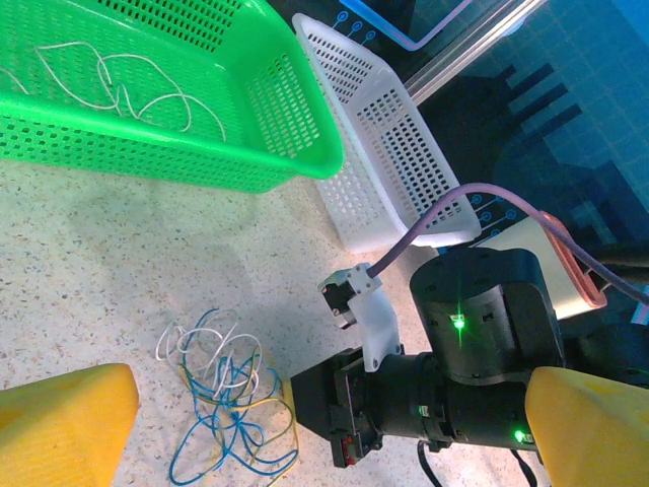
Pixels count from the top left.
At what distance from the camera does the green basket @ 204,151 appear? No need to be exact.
It's 29 centimeters away.

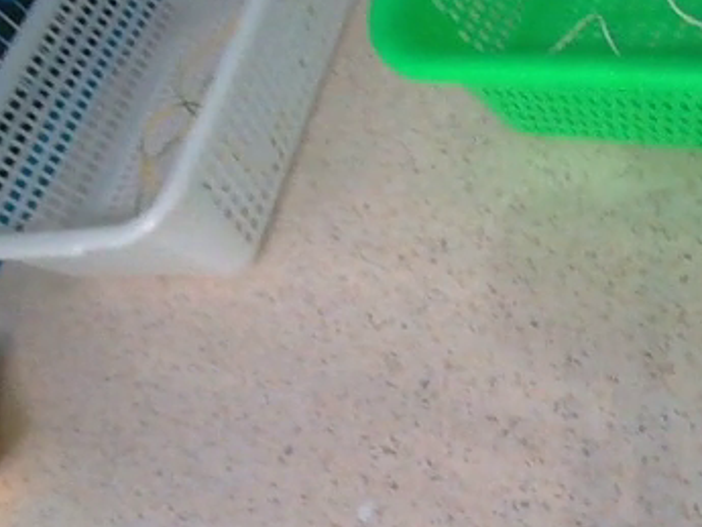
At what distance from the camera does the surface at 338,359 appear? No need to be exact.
It's 44 centimeters away.

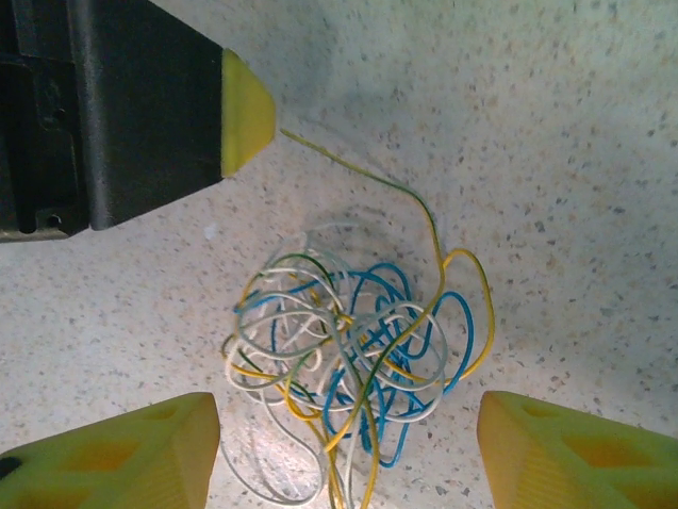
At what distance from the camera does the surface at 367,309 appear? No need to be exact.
It's 19 centimeters away.

